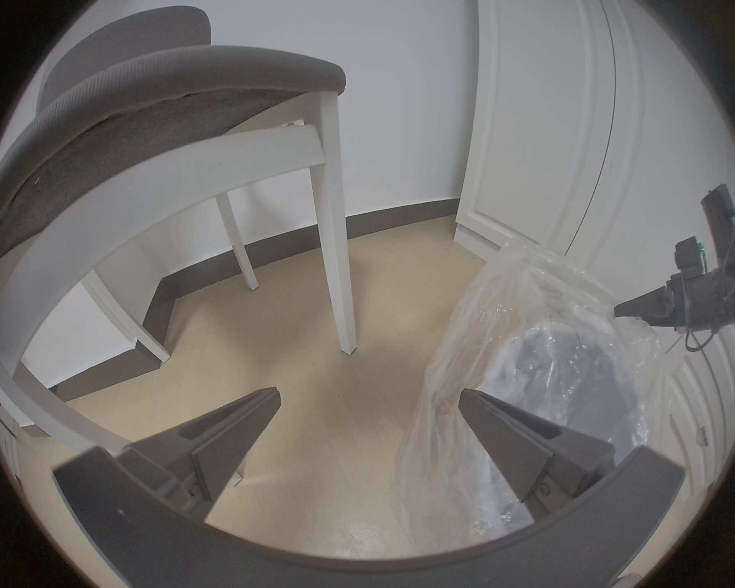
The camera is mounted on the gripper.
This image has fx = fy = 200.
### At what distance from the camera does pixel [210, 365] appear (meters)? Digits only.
0.371

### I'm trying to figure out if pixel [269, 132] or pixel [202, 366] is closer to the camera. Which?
pixel [269, 132]

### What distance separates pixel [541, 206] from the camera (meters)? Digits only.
0.401

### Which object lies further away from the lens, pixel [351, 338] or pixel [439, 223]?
pixel [439, 223]

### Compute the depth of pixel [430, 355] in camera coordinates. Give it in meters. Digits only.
0.406

